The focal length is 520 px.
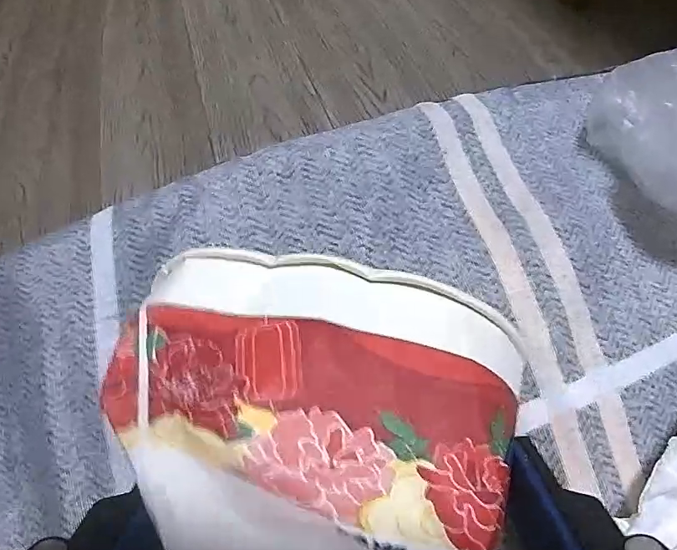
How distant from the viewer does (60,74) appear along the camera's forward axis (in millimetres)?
585

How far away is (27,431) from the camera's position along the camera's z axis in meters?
0.118

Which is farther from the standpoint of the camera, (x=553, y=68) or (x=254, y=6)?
(x=254, y=6)

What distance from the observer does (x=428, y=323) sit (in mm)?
112

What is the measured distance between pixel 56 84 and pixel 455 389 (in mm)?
676

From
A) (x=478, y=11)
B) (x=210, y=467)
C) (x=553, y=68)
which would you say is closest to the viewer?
(x=210, y=467)

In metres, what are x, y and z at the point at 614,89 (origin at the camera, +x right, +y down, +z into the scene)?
(0.089, -0.062, 0.143)

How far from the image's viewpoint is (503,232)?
146mm

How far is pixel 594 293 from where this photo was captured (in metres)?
0.136

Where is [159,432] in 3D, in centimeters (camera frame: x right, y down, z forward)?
(-3.5, 3.0, 9.2)

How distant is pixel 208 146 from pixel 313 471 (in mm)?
448

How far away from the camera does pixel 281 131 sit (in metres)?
0.492

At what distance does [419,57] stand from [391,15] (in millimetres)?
99

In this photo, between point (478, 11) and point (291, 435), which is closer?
point (291, 435)

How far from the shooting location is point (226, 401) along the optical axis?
0.095 metres

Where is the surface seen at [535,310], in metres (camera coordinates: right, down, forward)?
(0.054, 0.009, 0.134)

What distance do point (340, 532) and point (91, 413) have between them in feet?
0.236

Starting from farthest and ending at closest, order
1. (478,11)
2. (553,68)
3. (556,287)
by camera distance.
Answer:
1. (478,11)
2. (553,68)
3. (556,287)

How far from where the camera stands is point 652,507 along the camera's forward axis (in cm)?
9.6

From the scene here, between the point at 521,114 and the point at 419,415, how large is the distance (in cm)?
12.2

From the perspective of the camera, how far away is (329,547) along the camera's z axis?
8.2 cm

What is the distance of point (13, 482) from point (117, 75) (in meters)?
0.578

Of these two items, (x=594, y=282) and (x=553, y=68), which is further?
(x=553, y=68)
